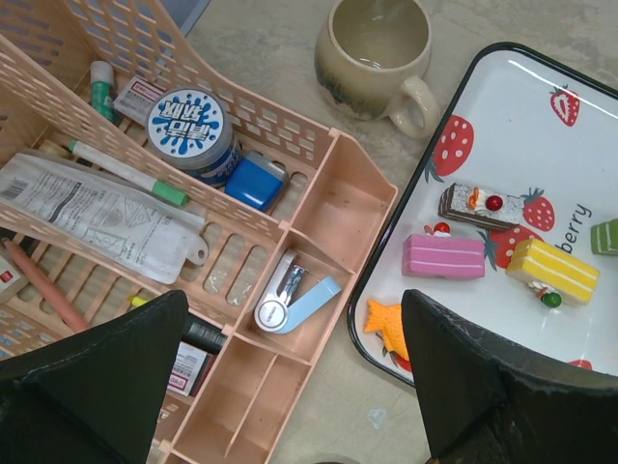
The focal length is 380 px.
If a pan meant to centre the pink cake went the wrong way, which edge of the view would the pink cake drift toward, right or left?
Right
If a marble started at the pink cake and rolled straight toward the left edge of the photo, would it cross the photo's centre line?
Yes
